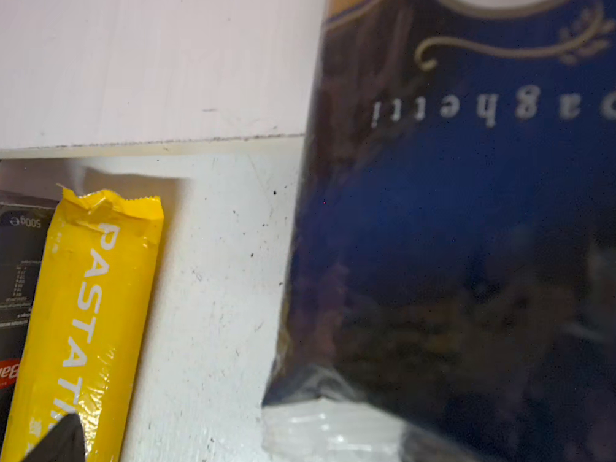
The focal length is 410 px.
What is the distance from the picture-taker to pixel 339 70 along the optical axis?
0.093m

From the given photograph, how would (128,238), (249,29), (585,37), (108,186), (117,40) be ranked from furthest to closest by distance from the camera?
(108,186), (128,238), (117,40), (249,29), (585,37)

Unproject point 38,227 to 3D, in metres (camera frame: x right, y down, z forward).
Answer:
(-0.169, -0.001, 0.234)

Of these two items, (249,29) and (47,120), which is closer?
(249,29)

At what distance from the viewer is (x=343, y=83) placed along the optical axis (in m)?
0.093

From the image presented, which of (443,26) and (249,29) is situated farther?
(249,29)

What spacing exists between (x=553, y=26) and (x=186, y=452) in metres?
0.212

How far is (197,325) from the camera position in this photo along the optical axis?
209 millimetres

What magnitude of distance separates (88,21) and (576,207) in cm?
20.6

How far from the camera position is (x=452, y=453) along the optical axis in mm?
75

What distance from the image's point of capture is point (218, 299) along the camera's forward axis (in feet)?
0.673

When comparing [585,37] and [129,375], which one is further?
[129,375]

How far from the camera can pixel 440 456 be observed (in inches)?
3.01

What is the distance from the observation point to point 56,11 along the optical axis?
7.70 inches

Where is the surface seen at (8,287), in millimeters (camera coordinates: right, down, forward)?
(-179, 32, 224)

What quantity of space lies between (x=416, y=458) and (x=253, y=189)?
0.468 ft

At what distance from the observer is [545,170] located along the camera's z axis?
0.239ft

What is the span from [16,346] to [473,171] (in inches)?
10.74

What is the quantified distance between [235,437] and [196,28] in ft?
0.550

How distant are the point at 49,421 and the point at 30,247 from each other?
9.4 cm

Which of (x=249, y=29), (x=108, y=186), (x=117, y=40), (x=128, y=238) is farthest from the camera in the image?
(x=108, y=186)

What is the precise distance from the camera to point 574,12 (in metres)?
0.074

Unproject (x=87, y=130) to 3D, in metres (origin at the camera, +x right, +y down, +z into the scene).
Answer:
(-0.100, -0.042, 0.170)
